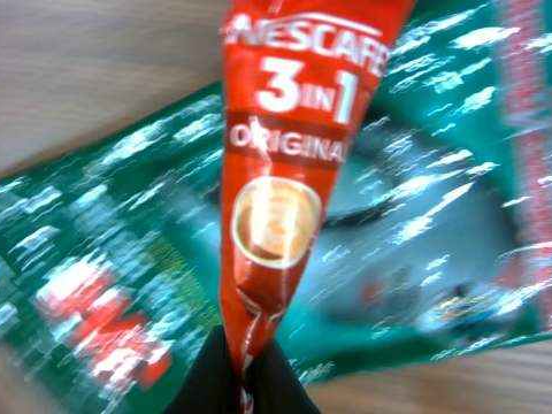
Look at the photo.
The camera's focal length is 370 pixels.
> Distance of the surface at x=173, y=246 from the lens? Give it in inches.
about 4.9 in
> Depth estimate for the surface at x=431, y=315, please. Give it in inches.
about 5.5 in
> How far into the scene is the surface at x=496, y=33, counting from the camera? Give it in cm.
about 9.3 cm
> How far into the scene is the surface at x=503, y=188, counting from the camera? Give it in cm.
about 11.2 cm
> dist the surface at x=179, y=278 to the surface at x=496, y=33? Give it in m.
about 0.116 m
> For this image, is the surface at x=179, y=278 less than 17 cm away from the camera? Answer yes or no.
yes
